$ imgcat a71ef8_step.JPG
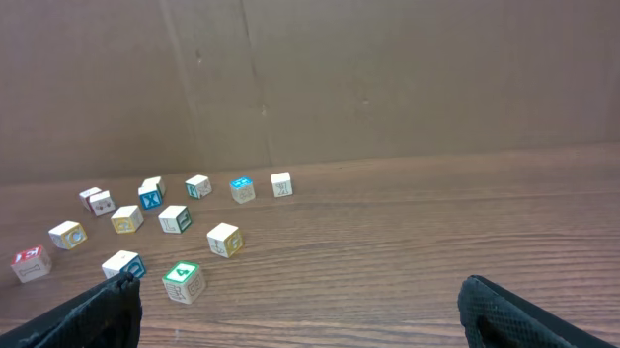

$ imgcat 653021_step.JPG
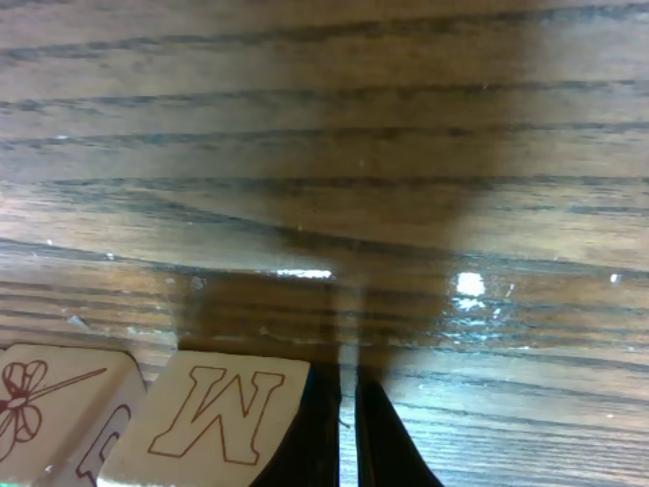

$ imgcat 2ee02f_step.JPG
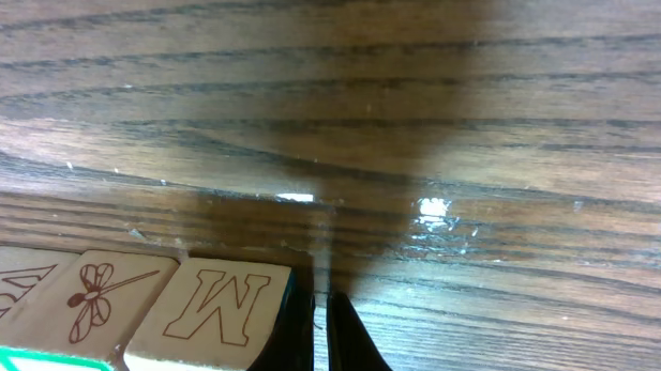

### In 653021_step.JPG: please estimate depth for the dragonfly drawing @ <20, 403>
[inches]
3.6 inches

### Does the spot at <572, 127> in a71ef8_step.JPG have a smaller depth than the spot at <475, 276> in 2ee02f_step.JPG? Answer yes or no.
no

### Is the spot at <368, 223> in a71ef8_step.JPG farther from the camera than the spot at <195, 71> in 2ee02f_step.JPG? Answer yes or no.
yes

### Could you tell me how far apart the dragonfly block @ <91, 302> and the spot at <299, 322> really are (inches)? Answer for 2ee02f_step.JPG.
2.2 inches

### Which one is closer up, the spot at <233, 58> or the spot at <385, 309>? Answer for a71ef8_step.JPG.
the spot at <385, 309>

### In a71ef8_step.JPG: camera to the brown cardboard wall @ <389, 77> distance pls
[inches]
22.1 inches

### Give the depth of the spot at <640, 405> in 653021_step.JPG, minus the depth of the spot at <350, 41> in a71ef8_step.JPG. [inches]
-18.0 inches

